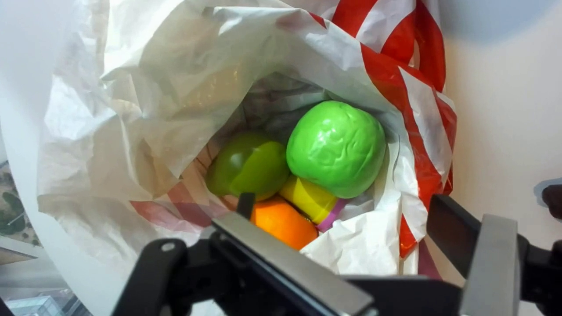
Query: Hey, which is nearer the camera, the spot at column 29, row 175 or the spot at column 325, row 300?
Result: the spot at column 325, row 300
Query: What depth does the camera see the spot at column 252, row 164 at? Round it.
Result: 28 cm
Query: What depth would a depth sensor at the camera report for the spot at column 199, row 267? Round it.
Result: 11 cm
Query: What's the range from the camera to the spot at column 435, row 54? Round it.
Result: 24 cm
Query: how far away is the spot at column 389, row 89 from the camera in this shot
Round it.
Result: 21 cm
